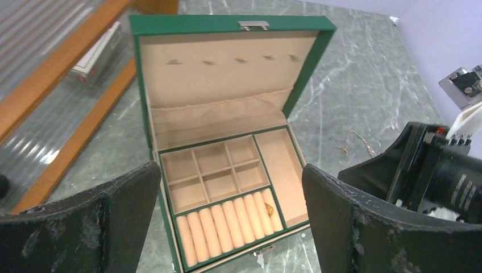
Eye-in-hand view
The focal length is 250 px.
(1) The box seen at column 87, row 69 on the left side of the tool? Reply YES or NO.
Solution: YES
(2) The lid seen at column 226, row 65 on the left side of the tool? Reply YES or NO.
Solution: YES
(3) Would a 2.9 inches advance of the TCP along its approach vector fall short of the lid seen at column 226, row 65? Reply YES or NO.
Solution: YES
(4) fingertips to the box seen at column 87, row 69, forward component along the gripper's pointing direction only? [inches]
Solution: ~8.6 inches
